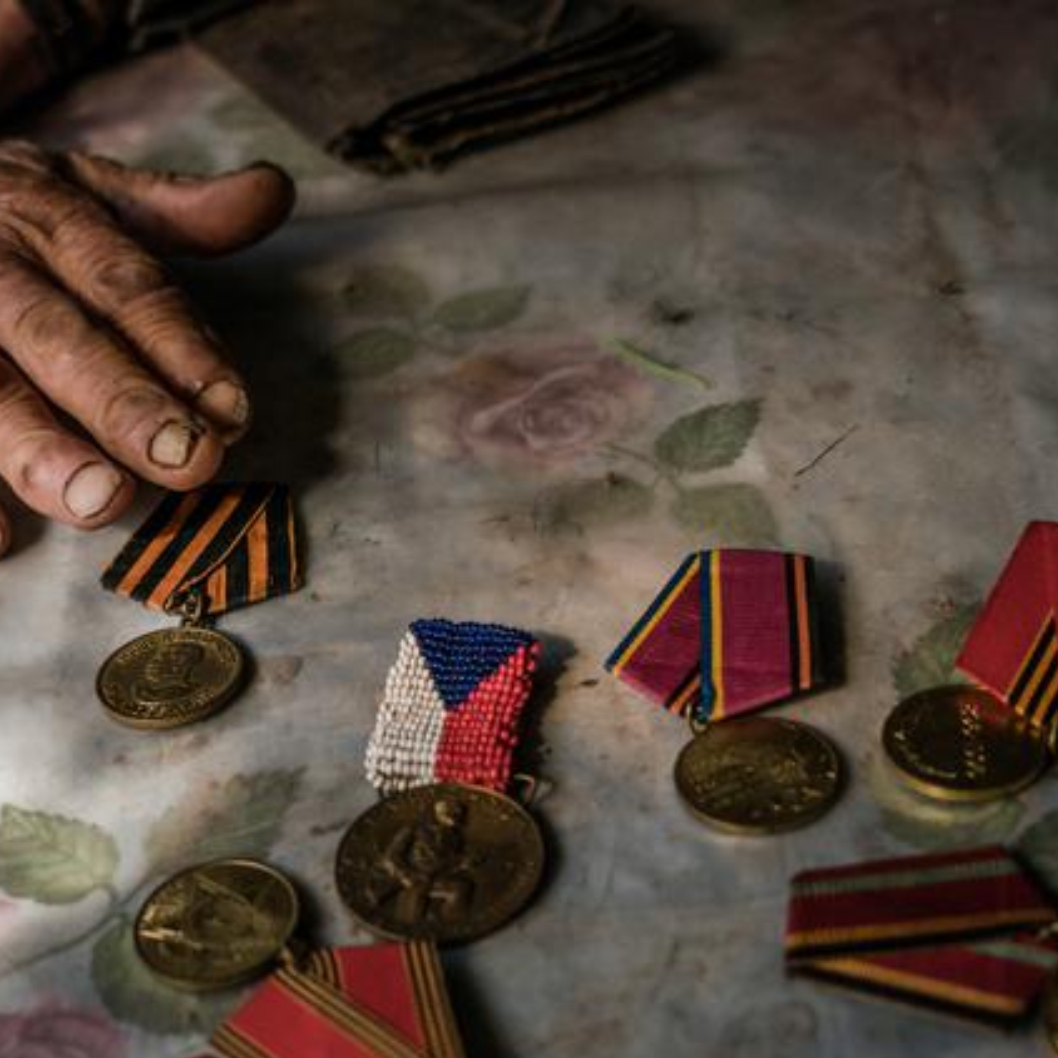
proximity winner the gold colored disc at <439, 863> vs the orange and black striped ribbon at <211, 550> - the gold colored disc
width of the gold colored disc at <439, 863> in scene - 36 mm
